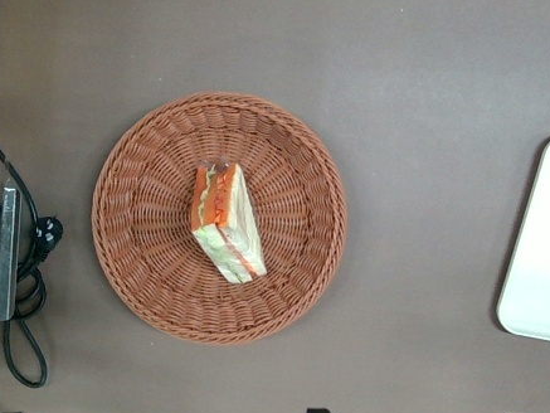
How much farther from the camera is the round reddish-brown basket near column 145, row 282 than the sandwich near column 229, row 223 (centimeters)? Reply in plain English.
It's 10.3 centimetres deeper.
Report the depth value at point column 116, row 149. (in centimeters) Reply in plain English.
Depth: 53.8 centimetres.
So how far away from us is point column 364, row 344 in this picture (centimeters)? Reply in plain English.
The camera is 64.7 centimetres from point column 364, row 344.
What distance is point column 88, row 242 from the camera at (centimeters)? Reply in plain English.
The depth is 59.8 centimetres.
What's the distance to point column 403, row 150 from the camera position (centimeters)? Reply in plain English.
62.2 centimetres, roughly.
Report the depth value at point column 130, row 219. (in centimeters) Reply in plain English.
Somewhere near 58.7 centimetres.
Is point column 476, row 57 more distant from the camera than 20 centimetres? (yes/no)
Yes
